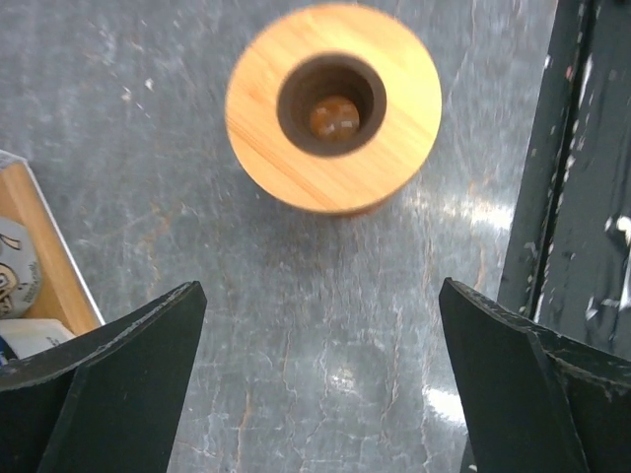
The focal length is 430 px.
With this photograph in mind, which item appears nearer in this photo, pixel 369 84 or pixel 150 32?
pixel 369 84

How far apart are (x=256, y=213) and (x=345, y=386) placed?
167 mm

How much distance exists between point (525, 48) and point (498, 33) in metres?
0.03

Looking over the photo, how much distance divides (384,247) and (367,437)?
6.17 inches

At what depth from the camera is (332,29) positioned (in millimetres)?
240

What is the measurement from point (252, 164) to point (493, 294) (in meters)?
0.23

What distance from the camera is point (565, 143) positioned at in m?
0.35

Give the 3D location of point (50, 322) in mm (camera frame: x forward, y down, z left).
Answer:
(364, 73, 224)

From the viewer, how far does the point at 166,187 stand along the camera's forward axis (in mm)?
394

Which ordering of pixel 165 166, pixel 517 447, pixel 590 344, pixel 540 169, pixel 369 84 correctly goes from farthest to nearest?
pixel 165 166, pixel 540 169, pixel 590 344, pixel 369 84, pixel 517 447

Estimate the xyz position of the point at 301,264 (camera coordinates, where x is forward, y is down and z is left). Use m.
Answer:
(0.370, 0.024, 0.012)

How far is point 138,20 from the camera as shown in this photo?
0.42 m

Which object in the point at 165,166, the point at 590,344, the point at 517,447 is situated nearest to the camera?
the point at 517,447

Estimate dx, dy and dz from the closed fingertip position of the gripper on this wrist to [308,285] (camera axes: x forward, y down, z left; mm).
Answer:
(218, 23, 8)

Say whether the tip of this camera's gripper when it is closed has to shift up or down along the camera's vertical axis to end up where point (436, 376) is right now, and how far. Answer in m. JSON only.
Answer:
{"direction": "down", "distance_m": 0.096}

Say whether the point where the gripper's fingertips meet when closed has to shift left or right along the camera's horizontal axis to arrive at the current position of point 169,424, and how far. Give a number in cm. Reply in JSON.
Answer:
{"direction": "left", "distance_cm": 4.2}

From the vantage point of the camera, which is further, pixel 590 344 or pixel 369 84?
pixel 590 344

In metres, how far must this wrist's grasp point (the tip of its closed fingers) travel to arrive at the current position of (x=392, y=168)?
0.10

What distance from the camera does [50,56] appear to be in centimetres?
42.7

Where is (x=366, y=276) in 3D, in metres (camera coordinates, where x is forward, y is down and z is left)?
(0.362, 0.034, -0.043)

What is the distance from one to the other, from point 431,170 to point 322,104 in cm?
14.6

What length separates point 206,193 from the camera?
0.39 meters

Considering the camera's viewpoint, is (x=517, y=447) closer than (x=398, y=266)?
Yes

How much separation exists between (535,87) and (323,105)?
0.22 m

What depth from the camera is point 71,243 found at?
0.40 m

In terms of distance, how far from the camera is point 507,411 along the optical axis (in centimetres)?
9.4

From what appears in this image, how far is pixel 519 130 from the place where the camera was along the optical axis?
0.36 metres
